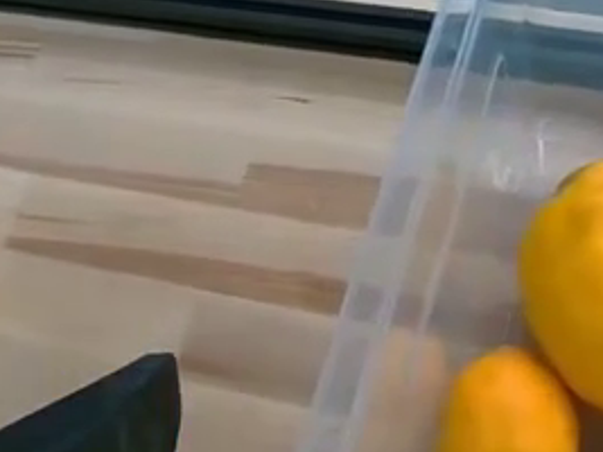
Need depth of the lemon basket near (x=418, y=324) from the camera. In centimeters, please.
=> 33.8 cm
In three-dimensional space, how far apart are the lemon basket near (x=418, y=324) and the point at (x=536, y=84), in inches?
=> 5.4 in
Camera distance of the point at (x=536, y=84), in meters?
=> 0.368 m
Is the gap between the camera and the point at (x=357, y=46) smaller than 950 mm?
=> Yes
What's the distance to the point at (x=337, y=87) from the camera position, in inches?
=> 15.6 in
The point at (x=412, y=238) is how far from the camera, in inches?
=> 8.0 in
